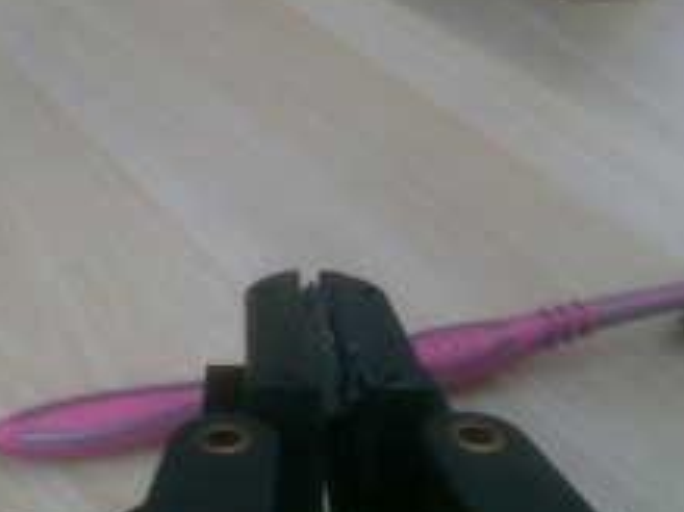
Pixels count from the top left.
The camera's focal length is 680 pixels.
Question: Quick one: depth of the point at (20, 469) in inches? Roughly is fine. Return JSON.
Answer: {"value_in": 6}

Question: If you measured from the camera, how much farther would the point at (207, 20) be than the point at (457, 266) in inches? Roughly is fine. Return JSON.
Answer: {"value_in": 2}

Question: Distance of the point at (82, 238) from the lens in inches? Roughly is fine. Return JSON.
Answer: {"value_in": 7}

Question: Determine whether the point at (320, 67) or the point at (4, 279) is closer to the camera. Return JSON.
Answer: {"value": "point at (4, 279)"}

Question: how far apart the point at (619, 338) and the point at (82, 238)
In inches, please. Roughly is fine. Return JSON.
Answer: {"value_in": 5}

